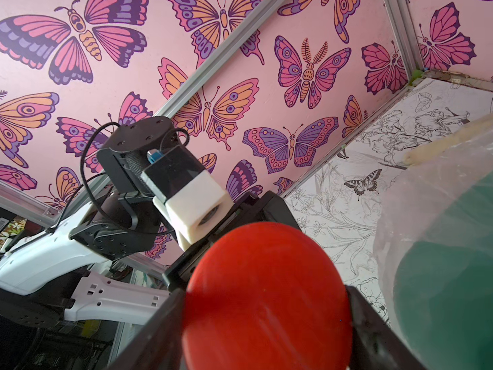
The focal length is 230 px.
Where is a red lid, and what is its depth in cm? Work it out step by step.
Position in the image: (268, 307)
Opposite edges: (185, 300), (348, 300)
Size in the image = 348 - 185 = 163 px
Physical size: about 6.1 cm
Distance from the camera = focal length * physical size / size in the image = 230 * 6.1 / 163 = 8.6 cm
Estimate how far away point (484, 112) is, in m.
0.462
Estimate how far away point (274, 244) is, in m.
0.088
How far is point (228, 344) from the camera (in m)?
0.078
